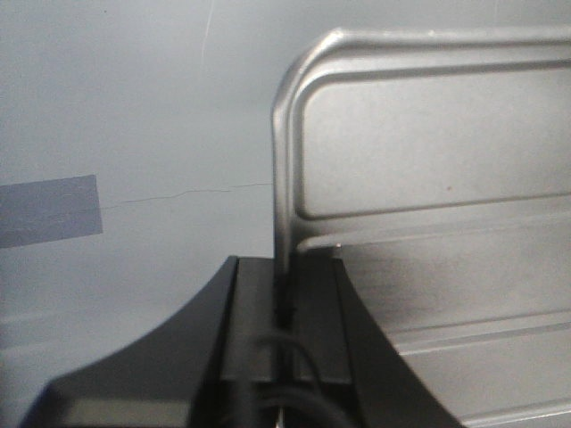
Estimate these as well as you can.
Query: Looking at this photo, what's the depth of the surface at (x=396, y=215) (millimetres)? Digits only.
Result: 126
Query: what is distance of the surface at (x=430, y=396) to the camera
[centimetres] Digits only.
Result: 6.7
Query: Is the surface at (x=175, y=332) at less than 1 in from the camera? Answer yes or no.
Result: no
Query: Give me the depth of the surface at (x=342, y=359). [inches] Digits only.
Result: 3.0
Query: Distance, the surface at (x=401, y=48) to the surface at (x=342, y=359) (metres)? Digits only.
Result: 0.076
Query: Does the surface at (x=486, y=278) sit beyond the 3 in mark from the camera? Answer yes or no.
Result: yes
